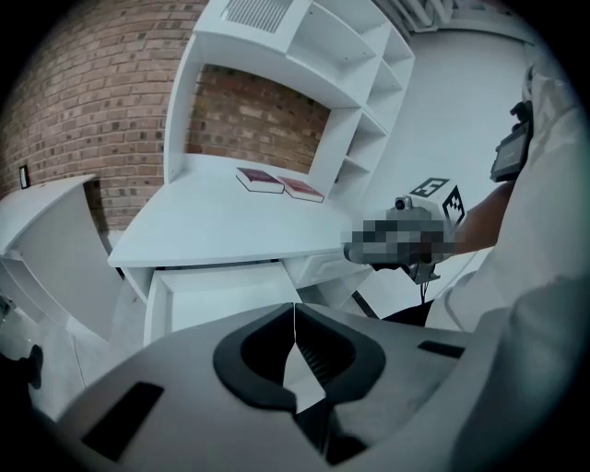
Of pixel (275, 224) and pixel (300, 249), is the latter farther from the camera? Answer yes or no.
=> no
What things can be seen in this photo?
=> A white desk with shelves, two books, a brick wall, a gripper and a person's arm.
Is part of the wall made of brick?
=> Yes, it is.
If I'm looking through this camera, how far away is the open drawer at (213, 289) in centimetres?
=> Estimated at 34.8cm.
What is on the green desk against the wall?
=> The desk is white, and two books are on it.
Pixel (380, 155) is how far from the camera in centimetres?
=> It's 69.6cm away.
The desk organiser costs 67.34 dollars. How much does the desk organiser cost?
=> The desk organiser costs 67.34 dollars.
